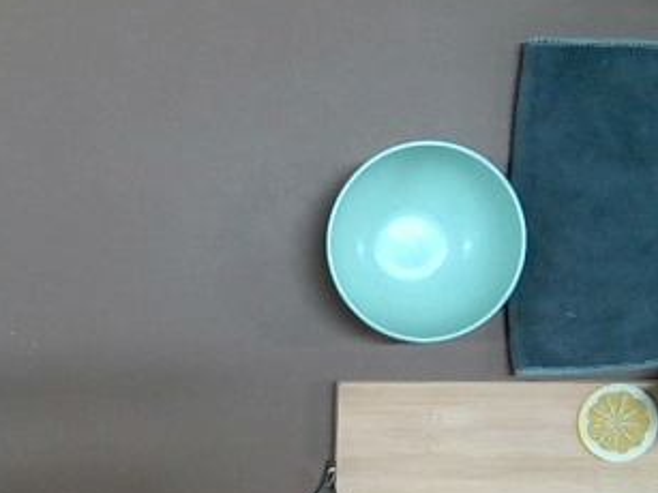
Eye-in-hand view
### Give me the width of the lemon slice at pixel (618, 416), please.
5.6 centimetres

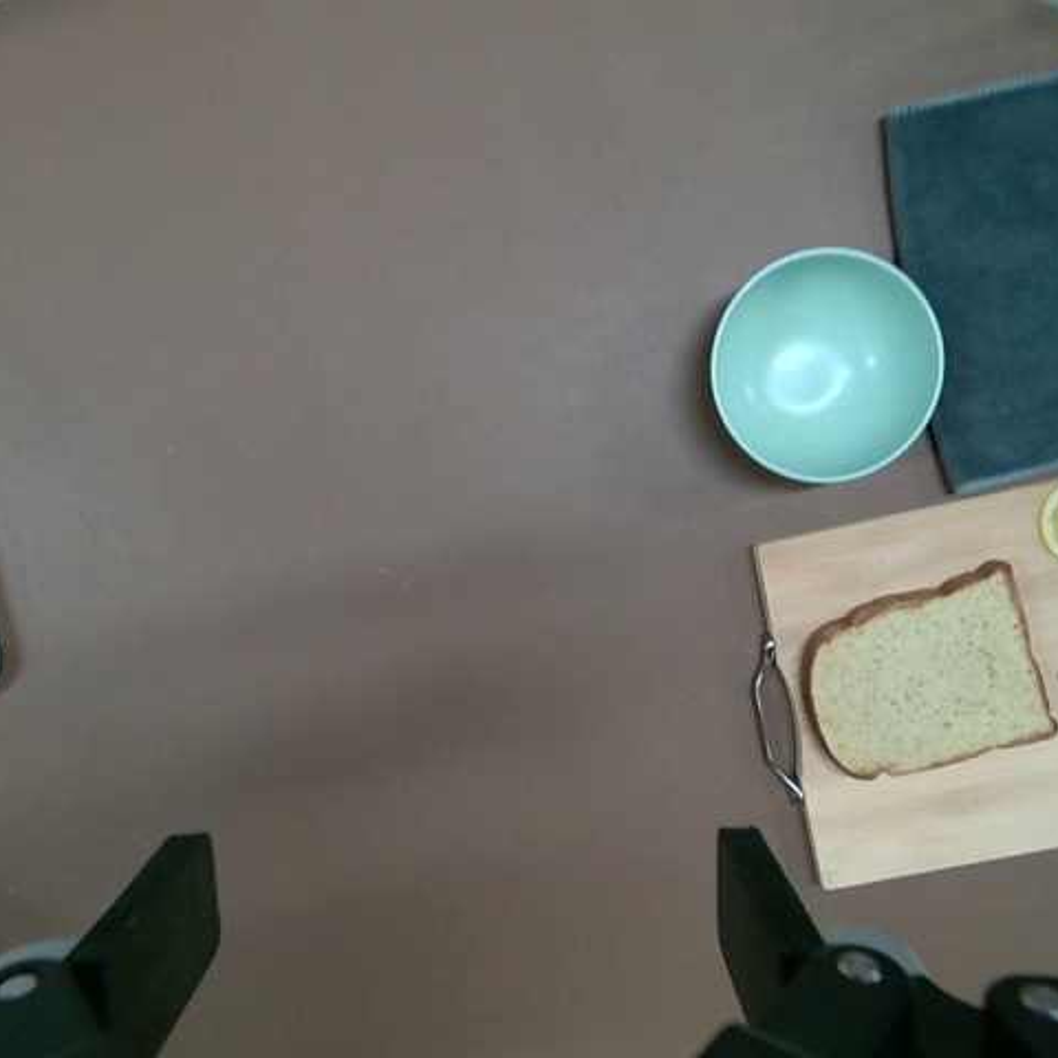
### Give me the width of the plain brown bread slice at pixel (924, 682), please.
13.9 centimetres

